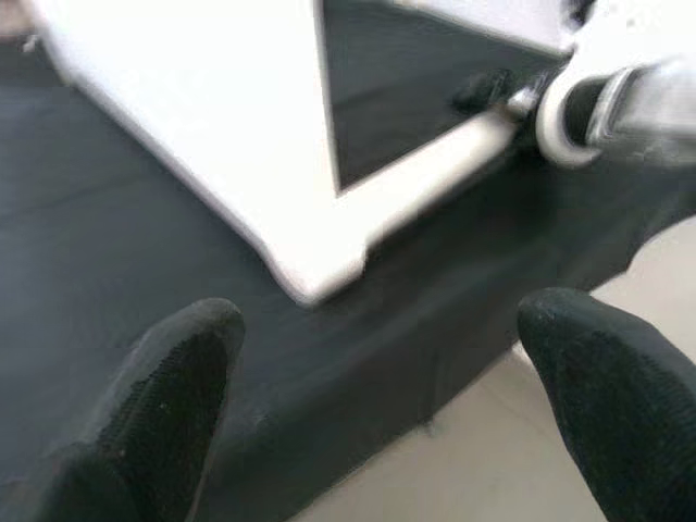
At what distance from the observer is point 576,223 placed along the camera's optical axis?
0.342 m

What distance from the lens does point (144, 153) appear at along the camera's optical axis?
0.402 m

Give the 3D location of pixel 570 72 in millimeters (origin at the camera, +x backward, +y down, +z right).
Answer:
(-346, -148, 172)

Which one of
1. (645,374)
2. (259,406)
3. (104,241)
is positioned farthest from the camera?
(104,241)

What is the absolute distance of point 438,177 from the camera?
0.335 metres

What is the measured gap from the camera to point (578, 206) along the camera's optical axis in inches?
14.12

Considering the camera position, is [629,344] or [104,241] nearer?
[629,344]

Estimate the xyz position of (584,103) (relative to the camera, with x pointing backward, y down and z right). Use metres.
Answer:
(-0.328, -0.117, 0.174)

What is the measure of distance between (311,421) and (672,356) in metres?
0.187

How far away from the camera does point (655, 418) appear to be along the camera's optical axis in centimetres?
6.3

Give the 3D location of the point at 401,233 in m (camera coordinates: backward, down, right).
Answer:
(-0.324, -0.020, 0.037)

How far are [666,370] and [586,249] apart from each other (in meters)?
0.300

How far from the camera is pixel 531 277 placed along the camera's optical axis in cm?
31.2

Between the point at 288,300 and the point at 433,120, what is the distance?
0.287m

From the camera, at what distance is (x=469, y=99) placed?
0.484 metres

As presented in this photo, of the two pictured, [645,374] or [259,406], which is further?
[259,406]

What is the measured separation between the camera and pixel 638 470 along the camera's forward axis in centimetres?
6.7

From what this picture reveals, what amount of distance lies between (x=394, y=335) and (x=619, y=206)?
23.8cm

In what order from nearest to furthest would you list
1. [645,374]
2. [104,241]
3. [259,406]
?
[645,374]
[259,406]
[104,241]

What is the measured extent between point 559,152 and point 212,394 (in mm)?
353

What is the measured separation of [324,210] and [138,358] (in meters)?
0.214

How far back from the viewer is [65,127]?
1.447 feet

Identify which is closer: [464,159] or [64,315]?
[64,315]
